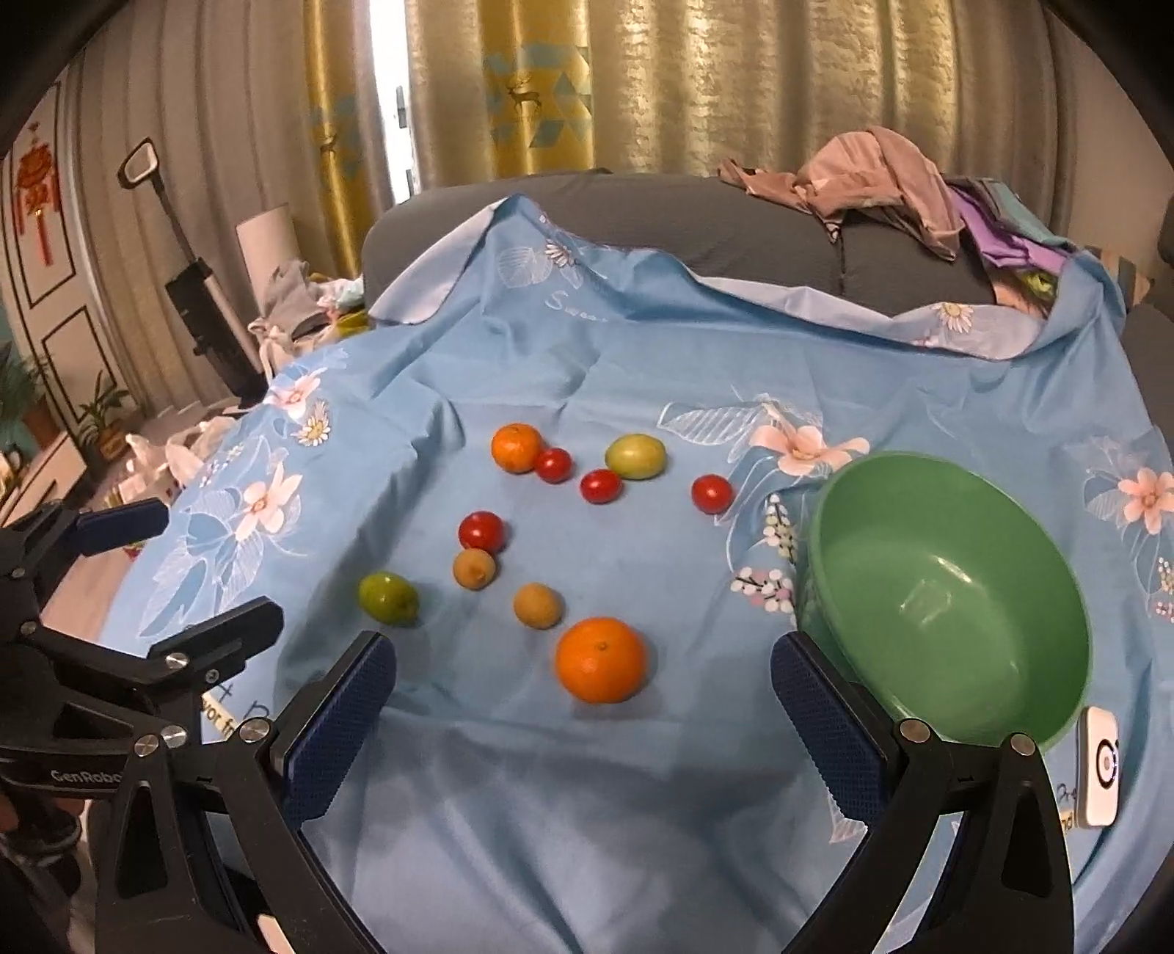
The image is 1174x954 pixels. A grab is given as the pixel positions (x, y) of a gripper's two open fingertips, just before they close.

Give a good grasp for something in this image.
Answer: [[470, 459], [566, 444]]

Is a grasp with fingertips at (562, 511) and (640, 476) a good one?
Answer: No

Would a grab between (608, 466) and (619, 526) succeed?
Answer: No

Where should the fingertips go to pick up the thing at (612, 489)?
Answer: [[575, 490], [628, 500]]

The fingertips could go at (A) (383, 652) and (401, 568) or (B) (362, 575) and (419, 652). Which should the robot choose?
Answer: A

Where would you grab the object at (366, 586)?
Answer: [[367, 642], [419, 575]]

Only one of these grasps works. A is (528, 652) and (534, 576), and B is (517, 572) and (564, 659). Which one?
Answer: A

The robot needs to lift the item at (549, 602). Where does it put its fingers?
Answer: [[481, 616], [597, 608]]

